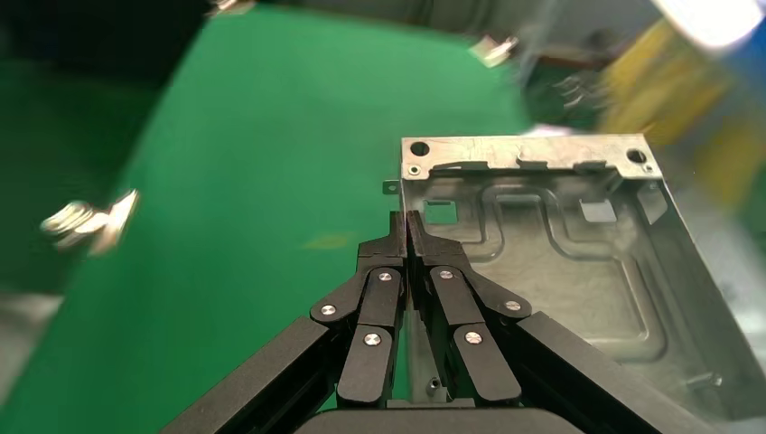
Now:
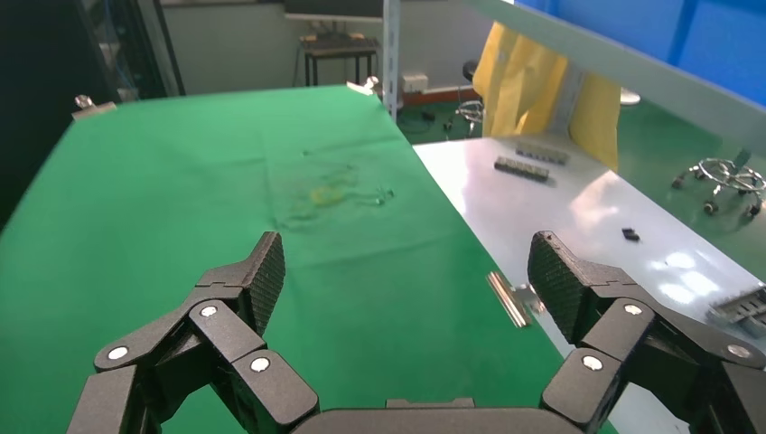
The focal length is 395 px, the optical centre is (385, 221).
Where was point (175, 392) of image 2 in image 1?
on the gripper
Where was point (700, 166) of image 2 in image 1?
out of view
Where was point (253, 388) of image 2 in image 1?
on the gripper
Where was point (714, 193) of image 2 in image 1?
out of view
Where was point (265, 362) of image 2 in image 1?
on the gripper
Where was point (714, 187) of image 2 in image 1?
out of view
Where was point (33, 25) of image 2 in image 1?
out of view
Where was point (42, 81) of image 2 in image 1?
out of view
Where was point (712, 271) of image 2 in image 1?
out of view
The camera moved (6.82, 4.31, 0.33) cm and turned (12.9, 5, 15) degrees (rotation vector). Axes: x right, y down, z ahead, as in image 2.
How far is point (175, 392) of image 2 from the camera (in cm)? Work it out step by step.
Match in image 1: it moves with the camera, so can't triangulate
Estimated depth ~ 9.6 cm
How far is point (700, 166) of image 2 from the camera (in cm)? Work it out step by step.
Match in image 1: out of view, so can't triangulate
Estimated depth ~ 194.9 cm
